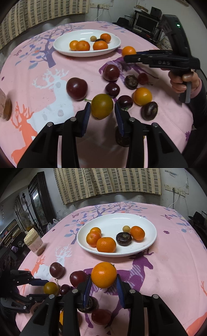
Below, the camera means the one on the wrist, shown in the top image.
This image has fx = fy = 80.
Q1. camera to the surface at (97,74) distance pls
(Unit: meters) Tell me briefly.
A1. The depth of the surface at (97,74) is 0.19 m.

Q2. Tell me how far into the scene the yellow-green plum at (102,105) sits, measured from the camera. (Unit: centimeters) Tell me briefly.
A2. Along the camera's viewing axis, the yellow-green plum at (102,105) is 11 cm out.

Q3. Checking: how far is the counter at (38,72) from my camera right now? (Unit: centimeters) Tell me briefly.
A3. The counter at (38,72) appears at a camera distance of 17 cm.

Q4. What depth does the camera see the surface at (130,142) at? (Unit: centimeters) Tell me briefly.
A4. The surface at (130,142) is at a depth of 5 cm.

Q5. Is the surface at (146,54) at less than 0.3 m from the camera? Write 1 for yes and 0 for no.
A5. 1

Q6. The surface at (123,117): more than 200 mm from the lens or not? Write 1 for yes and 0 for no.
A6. 0

